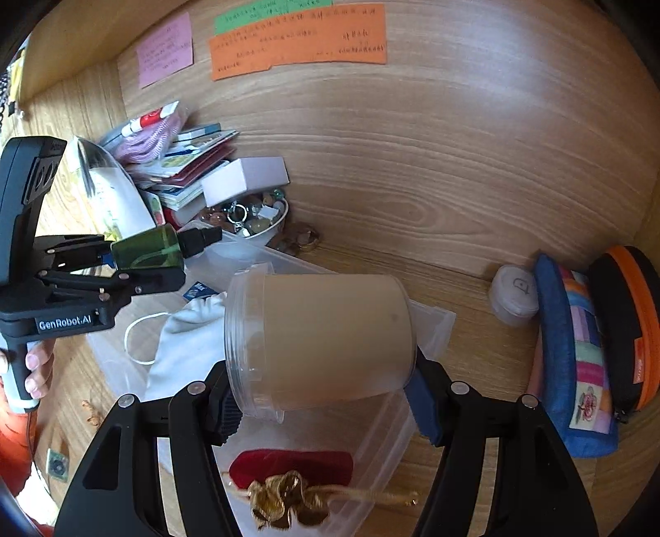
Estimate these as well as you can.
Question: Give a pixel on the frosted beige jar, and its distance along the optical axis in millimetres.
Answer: <321, 338>, 82 millimetres

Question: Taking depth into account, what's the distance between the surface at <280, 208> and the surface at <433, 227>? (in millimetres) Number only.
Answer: 164

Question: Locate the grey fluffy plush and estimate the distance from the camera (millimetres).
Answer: Not in this picture.

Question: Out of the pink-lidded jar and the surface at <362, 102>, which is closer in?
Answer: No pink-lidded jar visible.

